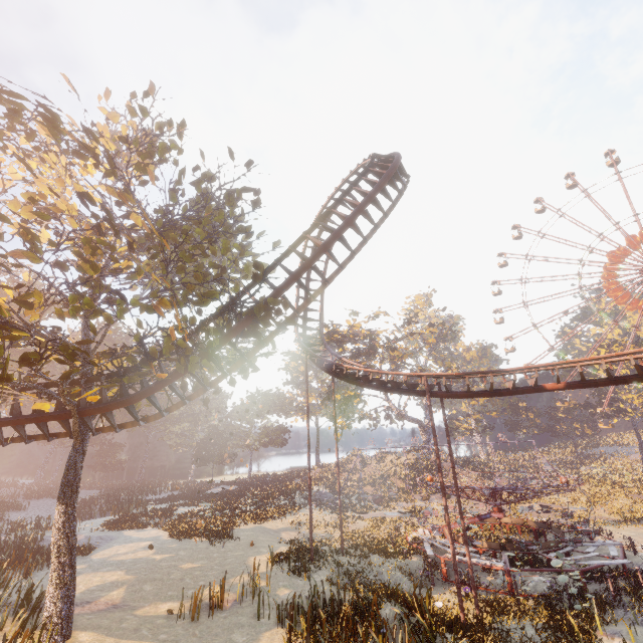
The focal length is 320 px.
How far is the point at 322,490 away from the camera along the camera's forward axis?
144 ft

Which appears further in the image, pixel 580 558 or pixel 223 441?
pixel 223 441

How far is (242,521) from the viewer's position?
27.5 meters

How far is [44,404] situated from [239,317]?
705cm

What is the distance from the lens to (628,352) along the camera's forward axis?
11727mm

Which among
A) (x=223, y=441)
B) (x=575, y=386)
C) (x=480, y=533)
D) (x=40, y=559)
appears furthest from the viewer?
(x=223, y=441)

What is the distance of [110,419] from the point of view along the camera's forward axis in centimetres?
1223

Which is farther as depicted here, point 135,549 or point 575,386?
point 135,549

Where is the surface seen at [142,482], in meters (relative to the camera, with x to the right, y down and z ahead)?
(-31.50, 28.32, 56.47)

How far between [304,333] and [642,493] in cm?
4091

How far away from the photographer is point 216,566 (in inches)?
695

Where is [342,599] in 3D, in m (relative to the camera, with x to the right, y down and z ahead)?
(0.79, 10.59, 12.26)

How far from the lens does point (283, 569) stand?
16344 millimetres

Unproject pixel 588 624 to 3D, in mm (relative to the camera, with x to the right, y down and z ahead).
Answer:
(9801, 11130, 11812)

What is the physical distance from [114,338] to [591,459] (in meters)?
102

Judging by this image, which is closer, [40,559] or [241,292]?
[241,292]

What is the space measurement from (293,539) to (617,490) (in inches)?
1441

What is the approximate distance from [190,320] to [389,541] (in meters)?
21.5

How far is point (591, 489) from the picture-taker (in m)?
37.0

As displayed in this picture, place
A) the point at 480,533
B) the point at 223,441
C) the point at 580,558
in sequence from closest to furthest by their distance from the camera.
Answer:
1. the point at 580,558
2. the point at 480,533
3. the point at 223,441

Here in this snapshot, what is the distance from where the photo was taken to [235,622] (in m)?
12.0

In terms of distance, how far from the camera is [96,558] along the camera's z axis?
64.4 ft

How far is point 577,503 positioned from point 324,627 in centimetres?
3587
